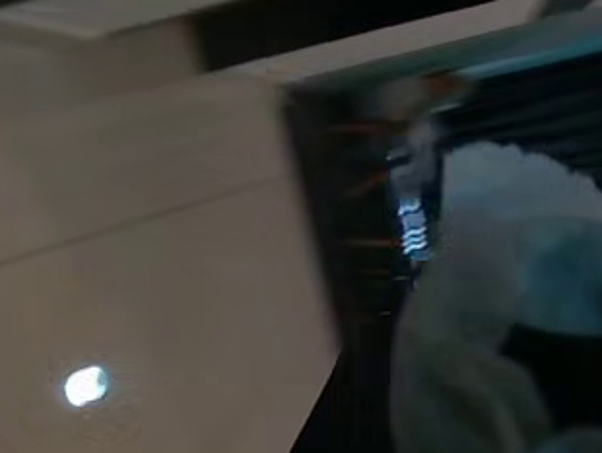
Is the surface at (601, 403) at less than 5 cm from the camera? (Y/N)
N
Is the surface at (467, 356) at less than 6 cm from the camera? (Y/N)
N
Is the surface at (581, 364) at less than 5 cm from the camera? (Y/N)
N
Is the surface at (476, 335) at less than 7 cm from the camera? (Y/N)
N
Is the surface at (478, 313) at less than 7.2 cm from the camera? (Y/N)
N
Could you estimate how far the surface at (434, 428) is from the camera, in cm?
About 9.1 cm.
